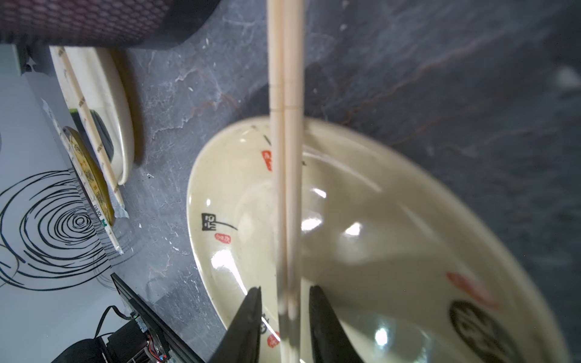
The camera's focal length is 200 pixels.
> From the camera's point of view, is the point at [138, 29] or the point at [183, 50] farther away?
The point at [183, 50].
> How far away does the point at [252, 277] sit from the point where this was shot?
13 centimeters.
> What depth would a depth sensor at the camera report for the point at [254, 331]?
7 centimeters.
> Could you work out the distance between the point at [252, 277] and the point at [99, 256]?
77 centimeters.
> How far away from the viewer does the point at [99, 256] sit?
64 centimeters.
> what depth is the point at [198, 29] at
10 centimeters.
